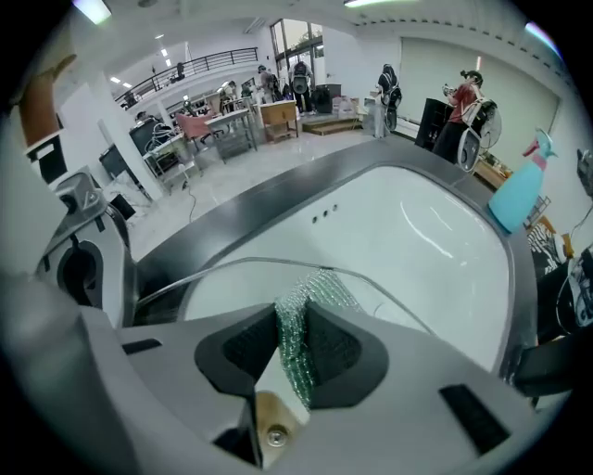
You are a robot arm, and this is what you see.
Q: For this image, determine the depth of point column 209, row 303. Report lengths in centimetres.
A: It's about 12 cm away.
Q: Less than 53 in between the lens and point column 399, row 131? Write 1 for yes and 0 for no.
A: 0
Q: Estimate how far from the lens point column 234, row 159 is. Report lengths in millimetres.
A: I'd say 2231 mm.
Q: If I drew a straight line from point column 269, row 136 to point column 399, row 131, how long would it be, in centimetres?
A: Roughly 333 cm.
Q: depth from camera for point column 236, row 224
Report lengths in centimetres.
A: Its depth is about 16 cm.
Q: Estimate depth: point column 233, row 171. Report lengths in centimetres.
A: 197 cm.
